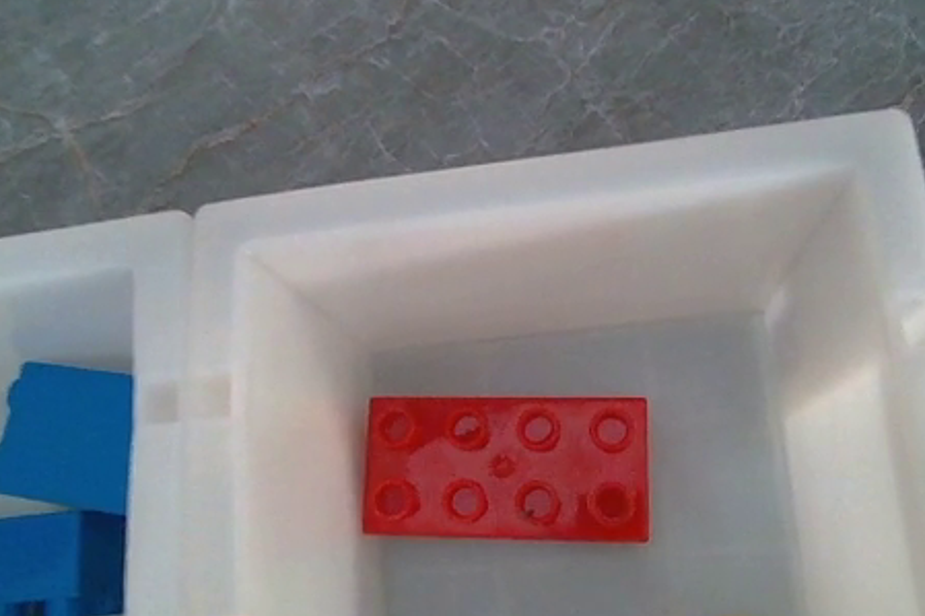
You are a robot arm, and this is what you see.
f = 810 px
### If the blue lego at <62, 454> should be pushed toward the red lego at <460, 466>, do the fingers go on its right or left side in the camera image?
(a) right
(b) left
(b)

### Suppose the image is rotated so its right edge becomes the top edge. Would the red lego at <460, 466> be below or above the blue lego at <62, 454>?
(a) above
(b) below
(a)

